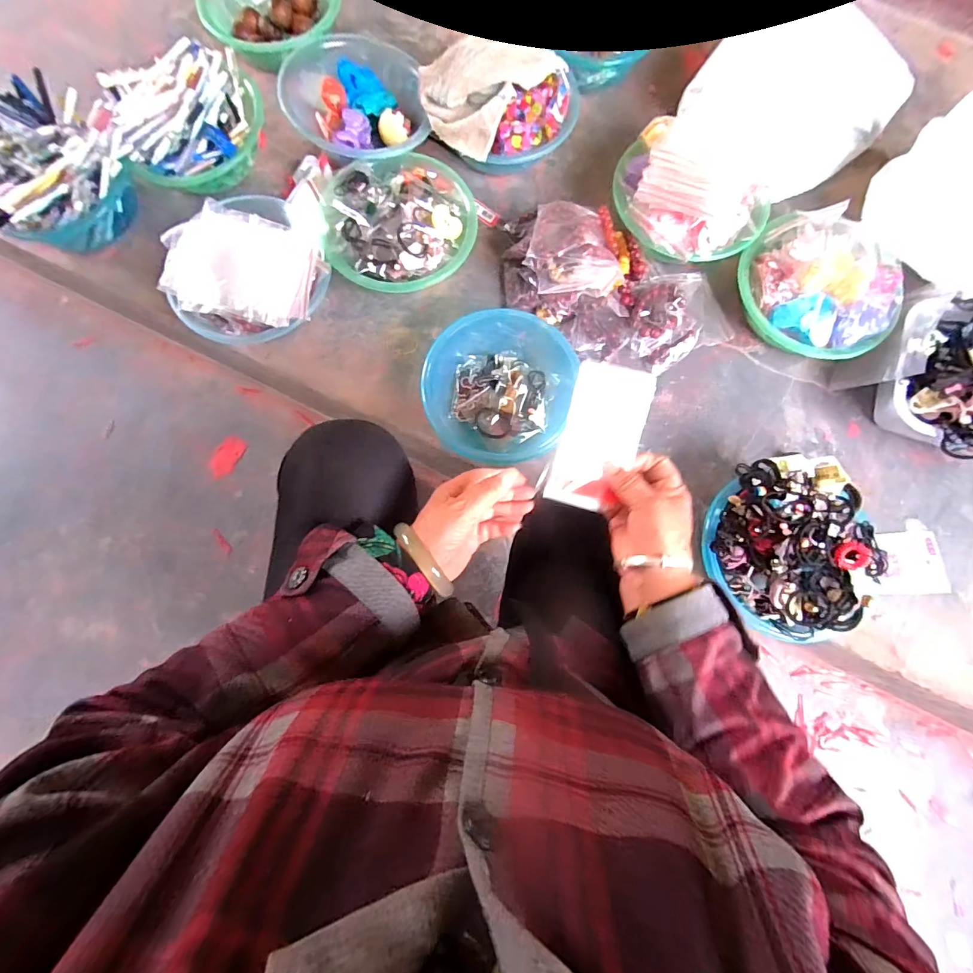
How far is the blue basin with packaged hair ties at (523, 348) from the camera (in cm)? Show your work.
Edge pixels: (419, 381), (576, 381)
True size ≈ 23.2 cm
Size in the image = 576 - 419 = 157 px
Focal length ≈ 430 px
Distance = focal length × true size / size in the image = 430 × 23.2 / 157 = 63.5 cm
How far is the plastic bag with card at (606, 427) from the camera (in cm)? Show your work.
Edge pixels: (624, 367), (578, 508)
True size ≈ 13.4 cm
Size in the image = √((624 - 578)² + (508 - 367)²) = 148 px
Distance = focal length × true size / size in the image = 430 × 13.4 / 148 = 38.9 cm
